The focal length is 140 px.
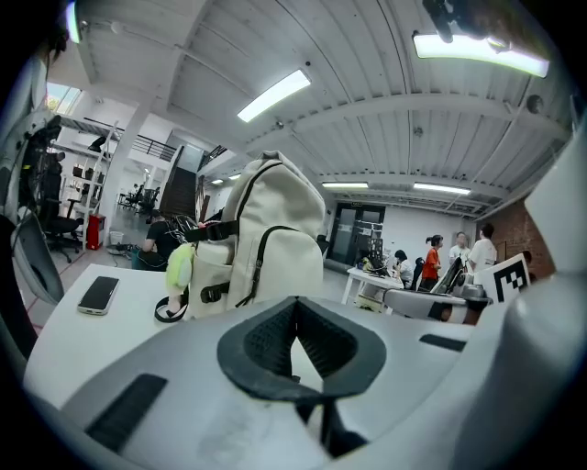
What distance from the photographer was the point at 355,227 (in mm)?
4601

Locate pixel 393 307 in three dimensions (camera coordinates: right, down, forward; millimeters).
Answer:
(129, 100, 145)

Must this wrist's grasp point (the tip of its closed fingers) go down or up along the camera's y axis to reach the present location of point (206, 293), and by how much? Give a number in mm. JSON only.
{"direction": "down", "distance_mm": 53}

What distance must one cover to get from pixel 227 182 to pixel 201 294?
18.159 feet

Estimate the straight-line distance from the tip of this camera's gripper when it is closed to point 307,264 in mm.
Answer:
236

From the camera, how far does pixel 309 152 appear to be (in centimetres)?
296.8

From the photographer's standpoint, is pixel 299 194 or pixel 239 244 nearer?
pixel 239 244

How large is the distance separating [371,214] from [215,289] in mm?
5019

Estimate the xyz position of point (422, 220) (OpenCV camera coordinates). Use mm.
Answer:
(3995, -318, 3436)

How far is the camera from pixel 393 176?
277.6cm

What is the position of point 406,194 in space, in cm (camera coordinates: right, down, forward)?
(314.0, -103.3, 320.6)

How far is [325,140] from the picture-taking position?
2.420 metres

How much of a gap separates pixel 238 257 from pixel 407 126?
8.704 feet

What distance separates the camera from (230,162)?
3.768 meters

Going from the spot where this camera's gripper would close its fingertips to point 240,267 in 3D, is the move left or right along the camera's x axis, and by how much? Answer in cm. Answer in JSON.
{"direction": "left", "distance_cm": 10.4}

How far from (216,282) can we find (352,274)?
1486 mm

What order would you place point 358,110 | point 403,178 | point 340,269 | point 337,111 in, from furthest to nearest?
point 340,269 → point 403,178 → point 337,111 → point 358,110

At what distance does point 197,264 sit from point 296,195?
0.840 feet

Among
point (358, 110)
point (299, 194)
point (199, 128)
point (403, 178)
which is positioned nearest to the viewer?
point (299, 194)

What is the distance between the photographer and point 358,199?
4.484m

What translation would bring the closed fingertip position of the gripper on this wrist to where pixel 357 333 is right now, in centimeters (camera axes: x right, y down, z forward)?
(2.2, -0.3, -5.5)

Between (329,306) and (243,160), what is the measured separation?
4.350m

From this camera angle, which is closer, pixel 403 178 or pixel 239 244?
pixel 239 244

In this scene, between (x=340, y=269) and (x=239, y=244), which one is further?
(x=340, y=269)

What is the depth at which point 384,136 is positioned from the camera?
5.926 feet

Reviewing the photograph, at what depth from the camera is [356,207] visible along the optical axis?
4628 mm

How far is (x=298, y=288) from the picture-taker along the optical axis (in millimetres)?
302
